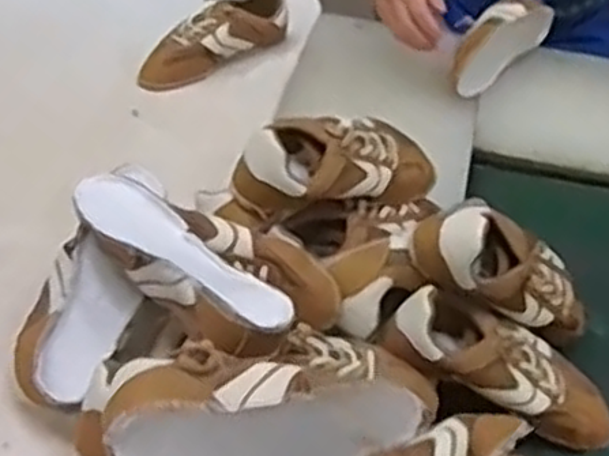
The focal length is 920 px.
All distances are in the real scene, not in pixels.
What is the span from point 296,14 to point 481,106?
1.025 ft

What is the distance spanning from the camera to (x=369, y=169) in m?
0.898

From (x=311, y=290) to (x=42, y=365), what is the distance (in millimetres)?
241

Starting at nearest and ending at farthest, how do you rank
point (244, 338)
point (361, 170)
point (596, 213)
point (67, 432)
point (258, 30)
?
point (244, 338), point (67, 432), point (361, 170), point (596, 213), point (258, 30)

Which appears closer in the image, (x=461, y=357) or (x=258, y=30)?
(x=461, y=357)

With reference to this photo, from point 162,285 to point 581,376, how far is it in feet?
1.369

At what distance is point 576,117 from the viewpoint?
1167mm

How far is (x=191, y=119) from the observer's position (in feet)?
3.758

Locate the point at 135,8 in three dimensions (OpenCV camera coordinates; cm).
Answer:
(-23.0, -29.9, 125.1)

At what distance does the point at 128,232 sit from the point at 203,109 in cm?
40.8

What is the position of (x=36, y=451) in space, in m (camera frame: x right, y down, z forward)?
(-0.221, 0.184, 0.750)

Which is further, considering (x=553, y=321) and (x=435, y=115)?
(x=435, y=115)

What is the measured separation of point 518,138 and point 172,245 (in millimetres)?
559

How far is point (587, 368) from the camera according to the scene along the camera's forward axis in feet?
3.034

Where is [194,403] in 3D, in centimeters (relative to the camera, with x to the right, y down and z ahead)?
(-7.3, 11.5, 60.2)

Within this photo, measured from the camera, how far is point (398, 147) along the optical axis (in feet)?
3.117

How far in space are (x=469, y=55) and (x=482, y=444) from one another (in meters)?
0.640

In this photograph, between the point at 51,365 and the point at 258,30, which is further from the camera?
the point at 258,30

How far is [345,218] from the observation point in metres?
0.909

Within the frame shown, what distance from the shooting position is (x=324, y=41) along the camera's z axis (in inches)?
49.46

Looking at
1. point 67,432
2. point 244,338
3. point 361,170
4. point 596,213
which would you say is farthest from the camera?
point 596,213

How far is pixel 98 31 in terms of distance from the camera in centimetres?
121.9

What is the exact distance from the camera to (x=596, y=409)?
2.833 feet
